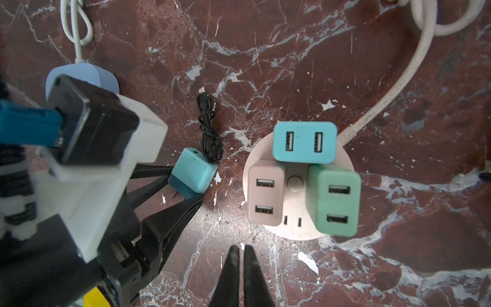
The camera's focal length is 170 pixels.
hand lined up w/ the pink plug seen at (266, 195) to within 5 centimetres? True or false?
True.
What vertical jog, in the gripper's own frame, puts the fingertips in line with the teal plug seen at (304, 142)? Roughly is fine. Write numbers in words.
Up by four centimetres.
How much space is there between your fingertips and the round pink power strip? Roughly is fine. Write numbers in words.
Nine centimetres.
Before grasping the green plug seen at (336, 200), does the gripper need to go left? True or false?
False.
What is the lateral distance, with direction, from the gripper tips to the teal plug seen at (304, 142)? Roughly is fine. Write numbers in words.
Right by four centimetres.
